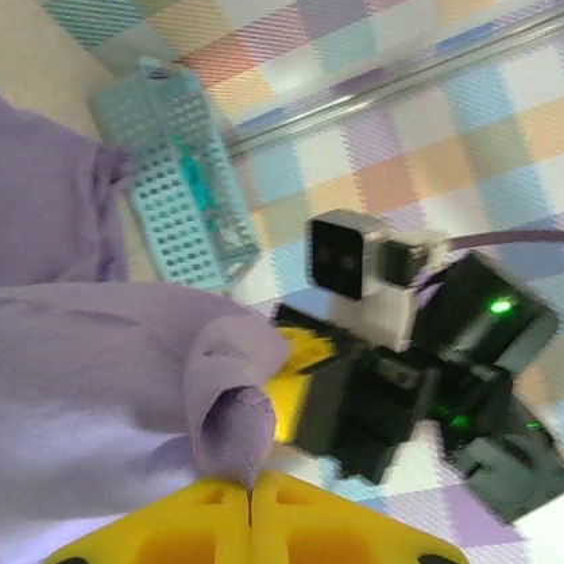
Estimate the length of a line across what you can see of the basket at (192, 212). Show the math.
Physical size: about 26.9 cm
Edge pixels: (136, 73), (225, 289)
Apparent size = sqrt((225 - 136)^2 + (289 - 73)^2) = 234 px
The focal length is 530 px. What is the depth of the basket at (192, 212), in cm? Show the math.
Distance from the camera = focal length * physical size / apparent size = 530 * 26.9 / 234 = 60.9 cm
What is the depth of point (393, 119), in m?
0.897
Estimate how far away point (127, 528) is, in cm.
7.0
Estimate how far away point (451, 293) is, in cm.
32.7
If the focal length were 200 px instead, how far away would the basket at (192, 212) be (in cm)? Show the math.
Distance from the camera = focal length * physical size / apparent size = 200 * 26.9 / 234 = 23.0 cm
